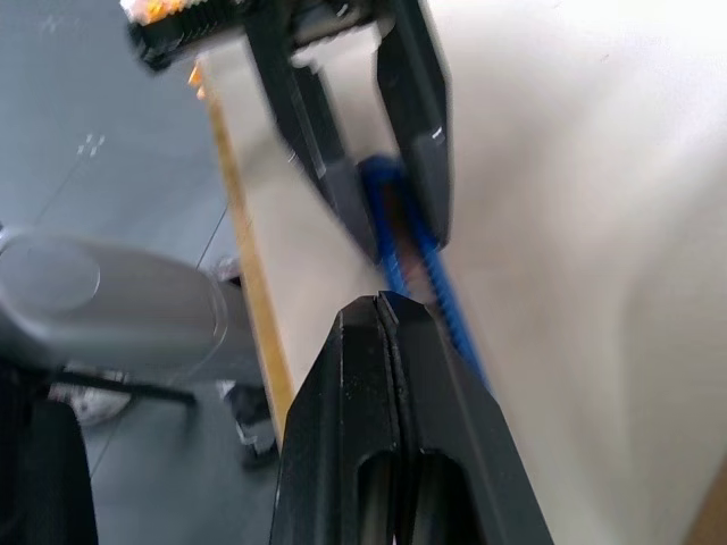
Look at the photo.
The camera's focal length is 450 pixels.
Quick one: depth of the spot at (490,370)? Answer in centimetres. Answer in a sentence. Its depth is about 11.1 centimetres.
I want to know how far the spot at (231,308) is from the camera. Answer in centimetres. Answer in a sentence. Its depth is about 39.2 centimetres.
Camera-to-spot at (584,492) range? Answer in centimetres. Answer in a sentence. I'd estimate 9.6 centimetres.
